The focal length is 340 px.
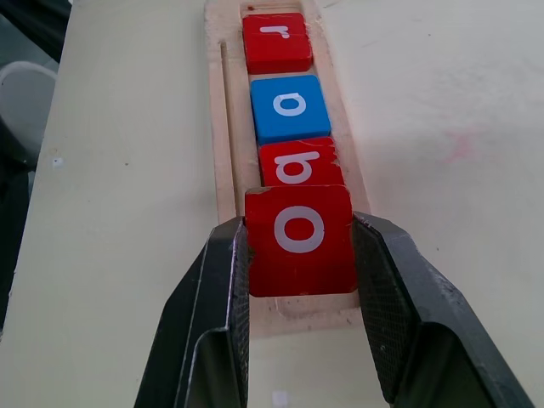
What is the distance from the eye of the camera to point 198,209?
134 mm

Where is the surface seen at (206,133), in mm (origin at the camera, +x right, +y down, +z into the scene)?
(-28, -31, 148)

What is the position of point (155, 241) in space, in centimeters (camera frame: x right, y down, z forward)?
(-4.4, 1.5, 13.0)

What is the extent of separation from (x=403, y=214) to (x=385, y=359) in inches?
2.96

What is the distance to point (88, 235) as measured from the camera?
0.132 metres

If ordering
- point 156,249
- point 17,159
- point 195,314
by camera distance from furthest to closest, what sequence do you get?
point 17,159 > point 156,249 > point 195,314

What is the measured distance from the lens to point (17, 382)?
0.369 feet

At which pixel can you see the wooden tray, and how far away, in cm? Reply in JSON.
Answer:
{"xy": [223, 127], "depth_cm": 14.5}

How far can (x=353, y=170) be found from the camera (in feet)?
0.443

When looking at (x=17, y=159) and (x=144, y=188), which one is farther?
(x=17, y=159)

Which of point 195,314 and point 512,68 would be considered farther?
point 512,68

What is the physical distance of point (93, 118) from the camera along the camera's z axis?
154mm

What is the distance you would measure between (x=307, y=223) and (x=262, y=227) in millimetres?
13

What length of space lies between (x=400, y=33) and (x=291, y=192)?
131 mm

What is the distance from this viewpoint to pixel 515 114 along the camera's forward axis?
0.154 m

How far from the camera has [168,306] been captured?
6.3 cm

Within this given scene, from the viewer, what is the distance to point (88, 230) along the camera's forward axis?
0.437 feet
